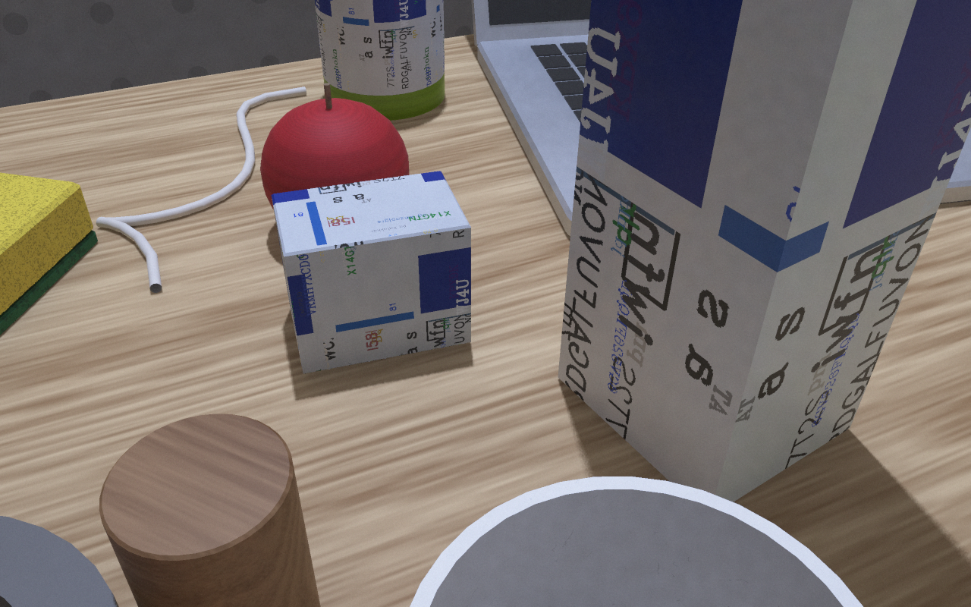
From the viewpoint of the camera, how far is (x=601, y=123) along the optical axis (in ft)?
0.77

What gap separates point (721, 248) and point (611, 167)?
43mm

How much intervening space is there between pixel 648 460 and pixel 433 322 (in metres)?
0.09

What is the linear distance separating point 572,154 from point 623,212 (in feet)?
0.59

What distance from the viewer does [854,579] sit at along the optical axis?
0.24 metres

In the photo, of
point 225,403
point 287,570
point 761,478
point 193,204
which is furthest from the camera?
point 193,204

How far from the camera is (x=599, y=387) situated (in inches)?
11.10

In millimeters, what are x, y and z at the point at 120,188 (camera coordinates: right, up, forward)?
(-177, 56, 406)

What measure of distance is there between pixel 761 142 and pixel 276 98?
1.173ft

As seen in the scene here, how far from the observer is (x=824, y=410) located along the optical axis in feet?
0.86

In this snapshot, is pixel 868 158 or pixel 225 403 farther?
pixel 225 403

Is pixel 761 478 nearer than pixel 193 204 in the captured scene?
Yes

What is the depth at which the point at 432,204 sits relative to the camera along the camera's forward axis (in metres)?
0.30

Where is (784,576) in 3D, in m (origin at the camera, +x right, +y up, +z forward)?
(0.052, -0.047, 0.145)

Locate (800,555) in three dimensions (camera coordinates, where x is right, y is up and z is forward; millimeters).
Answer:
(53, -42, 141)

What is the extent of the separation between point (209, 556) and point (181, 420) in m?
0.04

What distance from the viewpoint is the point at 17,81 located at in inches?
23.75

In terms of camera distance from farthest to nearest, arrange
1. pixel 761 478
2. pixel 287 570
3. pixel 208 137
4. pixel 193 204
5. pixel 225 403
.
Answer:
1. pixel 208 137
2. pixel 193 204
3. pixel 225 403
4. pixel 761 478
5. pixel 287 570

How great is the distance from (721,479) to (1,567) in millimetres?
186

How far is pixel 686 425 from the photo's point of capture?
0.25 m

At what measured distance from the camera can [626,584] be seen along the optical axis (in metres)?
0.17

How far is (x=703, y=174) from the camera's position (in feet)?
0.68
